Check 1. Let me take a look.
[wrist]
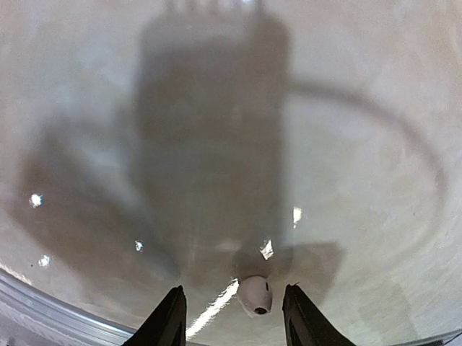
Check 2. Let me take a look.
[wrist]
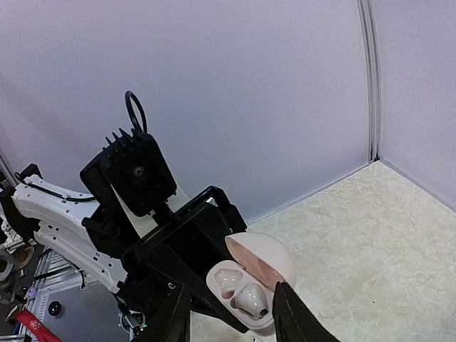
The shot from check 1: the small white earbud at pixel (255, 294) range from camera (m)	0.09
